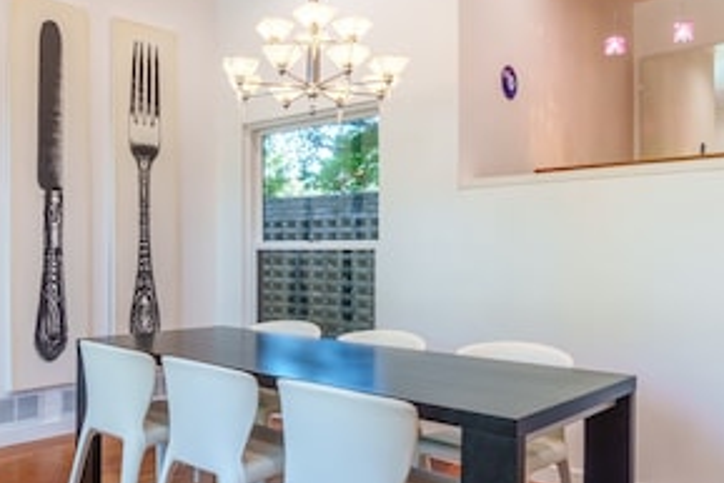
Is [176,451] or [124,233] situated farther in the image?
[124,233]

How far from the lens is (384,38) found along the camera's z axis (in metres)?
4.37

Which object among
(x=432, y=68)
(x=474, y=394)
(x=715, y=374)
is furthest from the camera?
(x=432, y=68)

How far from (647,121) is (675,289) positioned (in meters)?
3.38

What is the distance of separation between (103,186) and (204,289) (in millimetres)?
1170

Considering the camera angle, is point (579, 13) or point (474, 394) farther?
point (579, 13)

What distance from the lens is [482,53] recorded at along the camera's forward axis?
14.2ft

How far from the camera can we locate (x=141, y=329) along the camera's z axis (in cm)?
461

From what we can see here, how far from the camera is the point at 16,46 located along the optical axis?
12.8ft

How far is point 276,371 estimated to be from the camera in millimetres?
2513

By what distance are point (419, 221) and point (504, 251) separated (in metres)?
0.56

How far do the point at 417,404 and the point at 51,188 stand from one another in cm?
306

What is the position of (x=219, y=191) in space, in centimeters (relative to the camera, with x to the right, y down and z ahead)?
(-115, -39, 528)

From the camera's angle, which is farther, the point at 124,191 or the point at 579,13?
the point at 579,13

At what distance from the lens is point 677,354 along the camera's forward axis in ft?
11.5

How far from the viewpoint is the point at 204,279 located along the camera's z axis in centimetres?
518

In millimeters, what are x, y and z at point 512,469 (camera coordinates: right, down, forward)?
(372, 595, 1862)

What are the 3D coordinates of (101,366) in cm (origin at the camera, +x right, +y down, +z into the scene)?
(-110, 53, 274)

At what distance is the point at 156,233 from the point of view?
474 centimetres

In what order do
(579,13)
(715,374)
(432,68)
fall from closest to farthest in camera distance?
(715,374), (432,68), (579,13)

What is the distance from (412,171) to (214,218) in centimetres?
177

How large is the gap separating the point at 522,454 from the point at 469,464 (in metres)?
0.14

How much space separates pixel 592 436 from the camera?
2.64 meters
